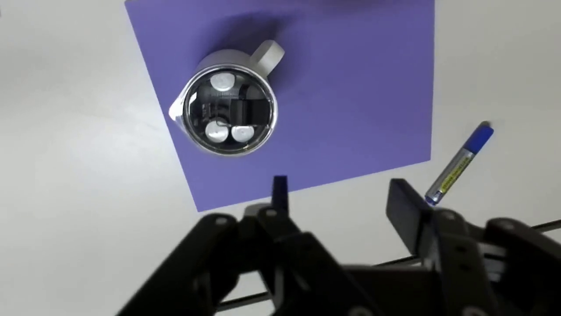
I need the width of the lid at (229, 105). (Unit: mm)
80mm
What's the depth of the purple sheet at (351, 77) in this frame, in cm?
38.6cm
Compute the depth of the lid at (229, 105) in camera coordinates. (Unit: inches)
11.5in
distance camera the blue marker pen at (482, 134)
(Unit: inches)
17.1in
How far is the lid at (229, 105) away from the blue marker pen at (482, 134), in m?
0.350m
